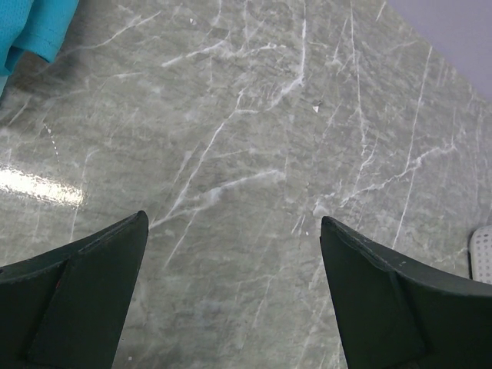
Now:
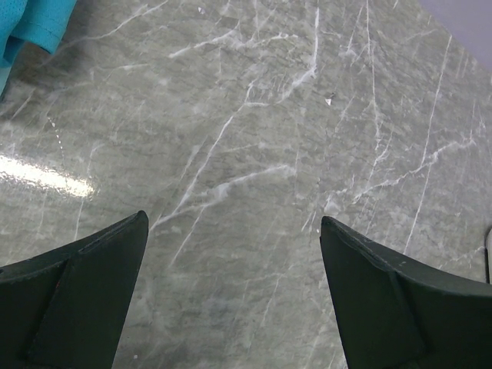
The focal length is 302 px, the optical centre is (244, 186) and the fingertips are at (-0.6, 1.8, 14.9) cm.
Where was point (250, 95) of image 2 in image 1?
[240, 103]
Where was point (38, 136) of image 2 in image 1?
[34, 142]
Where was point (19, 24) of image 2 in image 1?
[21, 34]
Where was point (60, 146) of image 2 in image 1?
[55, 152]
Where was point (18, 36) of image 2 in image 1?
[18, 46]
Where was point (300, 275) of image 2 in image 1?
[290, 277]
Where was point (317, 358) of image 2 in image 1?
[308, 358]
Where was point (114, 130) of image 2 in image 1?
[108, 136]
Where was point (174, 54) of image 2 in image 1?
[167, 64]
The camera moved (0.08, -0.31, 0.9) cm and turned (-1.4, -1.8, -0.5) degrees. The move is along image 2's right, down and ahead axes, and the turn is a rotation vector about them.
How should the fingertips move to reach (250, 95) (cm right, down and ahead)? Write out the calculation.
In image 1: (240, 103)
Lens distortion: small
With the camera's turn undone = (240, 103) rotated by (1.4, 1.8, 0.5) degrees = (250, 95)
Shift in x = 250 - 250 = 0 px, too small to triangulate
Depth by eye ~ 31.0 cm
Right of the camera = (x - centre x) * depth / focal length = (250 - 244) * 31.0 / 302 = 0.6 cm
Down from the camera = (y - centre y) * depth / focal length = (95 - 186) * 31.0 / 302 = -9.3 cm
From the fingertips = (right, down, depth) - fingertips = (0.6, -9.3, 31.0) - (-0.6, 1.8, 14.9) = (1.2, -11.1, 16.1) cm
Is that point where the fingertips would close? no
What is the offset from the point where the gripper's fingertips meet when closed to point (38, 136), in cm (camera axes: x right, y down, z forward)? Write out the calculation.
In image 1: (34, 142)
Lens distortion: small
With the camera's turn undone = (34, 142) rotated by (1.4, 1.8, 0.5) degrees = (47, 134)
Shift in x = 47 - 38 = 9 px, too small to triangulate
Depth by eye ~ 21.2 cm
Right of the camera ~ -14.7 cm
Down from the camera ~ -3.6 cm
From the fingertips = (right, down, depth) - fingertips = (-14.7, -3.6, 21.2) - (-0.6, 1.8, 14.9) = (-14.1, -5.4, 6.3) cm
Is that point where the fingertips would close? no
